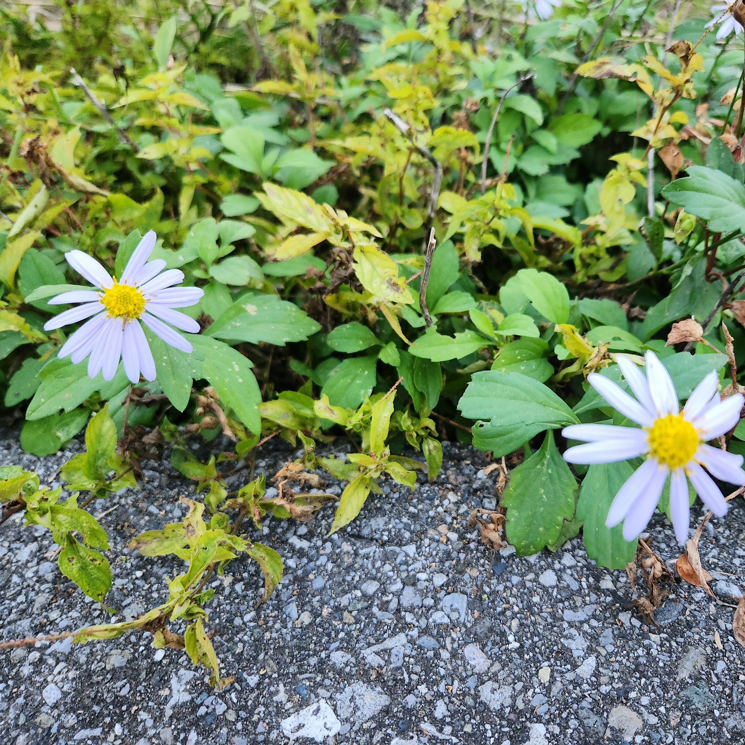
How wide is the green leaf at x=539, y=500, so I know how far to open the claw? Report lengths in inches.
It measures about 0.6 inches.
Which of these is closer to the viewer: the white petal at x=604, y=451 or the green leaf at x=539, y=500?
the white petal
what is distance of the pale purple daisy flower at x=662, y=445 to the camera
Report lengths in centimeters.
The pale purple daisy flower at x=662, y=445 sits about 12.7 centimeters away.
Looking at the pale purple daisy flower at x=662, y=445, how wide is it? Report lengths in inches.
Around 1.3 inches across.
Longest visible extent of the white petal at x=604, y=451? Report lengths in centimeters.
Roughly 1.4 centimeters at its longest.
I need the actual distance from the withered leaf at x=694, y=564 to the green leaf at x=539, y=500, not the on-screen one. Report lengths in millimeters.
That's roughly 34 millimeters.
